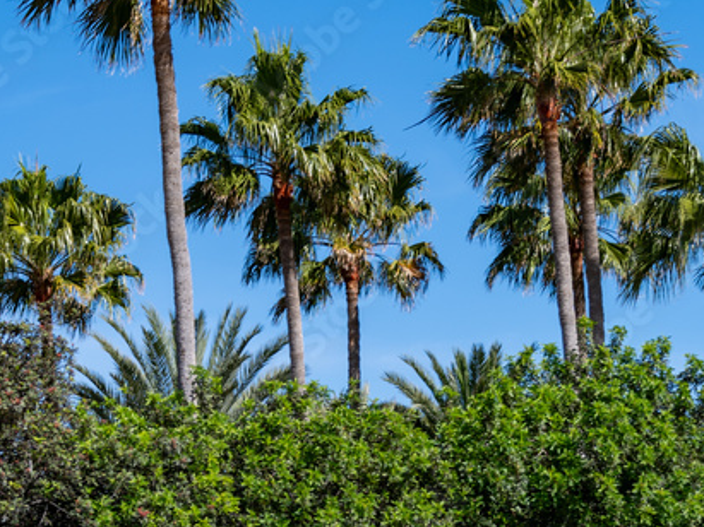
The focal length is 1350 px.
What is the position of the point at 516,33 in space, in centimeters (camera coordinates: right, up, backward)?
(303, 421, -2495)

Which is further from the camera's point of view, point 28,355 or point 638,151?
point 638,151

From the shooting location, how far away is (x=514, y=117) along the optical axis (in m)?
25.9

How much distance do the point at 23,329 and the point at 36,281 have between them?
14363 millimetres

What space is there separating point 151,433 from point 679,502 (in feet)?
16.8

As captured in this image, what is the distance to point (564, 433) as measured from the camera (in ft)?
45.0

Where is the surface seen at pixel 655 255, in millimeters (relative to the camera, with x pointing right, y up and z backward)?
(5870, 154, -25853)

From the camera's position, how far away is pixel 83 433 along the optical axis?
12786mm

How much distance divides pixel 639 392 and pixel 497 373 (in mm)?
1787

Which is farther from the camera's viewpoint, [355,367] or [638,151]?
[355,367]

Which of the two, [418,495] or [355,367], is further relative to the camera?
[355,367]

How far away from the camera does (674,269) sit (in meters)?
25.2

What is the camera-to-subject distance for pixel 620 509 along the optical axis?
1292 cm

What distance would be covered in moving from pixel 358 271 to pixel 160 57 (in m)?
14.0

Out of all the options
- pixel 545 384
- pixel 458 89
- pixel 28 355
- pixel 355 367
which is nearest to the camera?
pixel 28 355

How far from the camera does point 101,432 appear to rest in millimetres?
12806

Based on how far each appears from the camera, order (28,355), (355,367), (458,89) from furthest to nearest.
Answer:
(355,367) → (458,89) → (28,355)

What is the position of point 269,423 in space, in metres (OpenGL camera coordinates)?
(-0.83, -1.62, -13.67)

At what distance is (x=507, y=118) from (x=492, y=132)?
3.46 ft

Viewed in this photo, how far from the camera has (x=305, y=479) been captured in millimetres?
12868

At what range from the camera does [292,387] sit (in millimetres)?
14575

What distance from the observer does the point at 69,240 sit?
27.0 metres

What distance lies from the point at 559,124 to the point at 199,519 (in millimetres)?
16123
